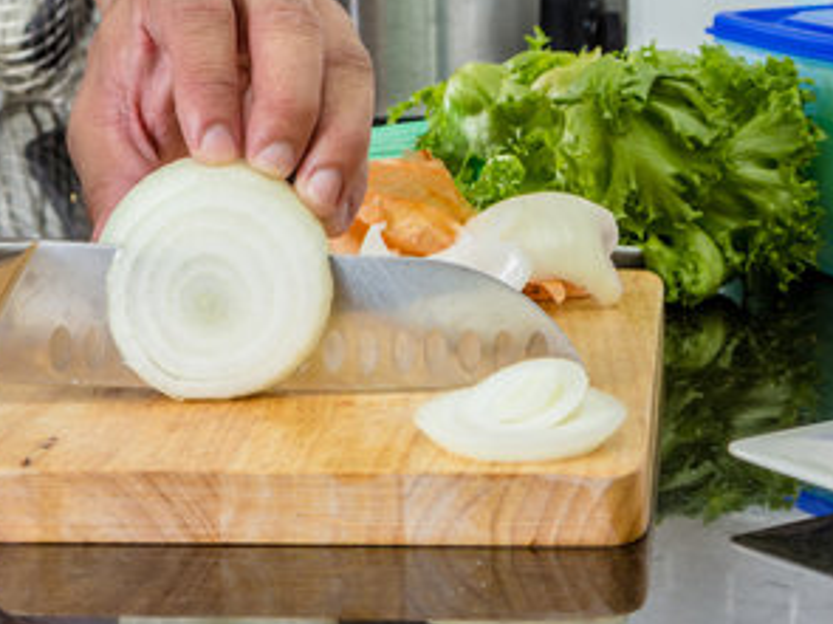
To pick up the onion located at (216, 280), how wide is it across? Give it in cm.
7 cm
How far away from the viewer does the lettuce located at (645, 151) sit? Give it in cm.
117 cm
please estimate depth for the knife located at (348, 354)
Give it in cm.
101 cm
Please identify which of the blue plastic container located at (831, 108) and the onion located at (216, 280) is nearest the camera.
the onion
How far is the wooden cutting board located at (289, 464) from where the picture was taken? Give it in cm.
95 cm
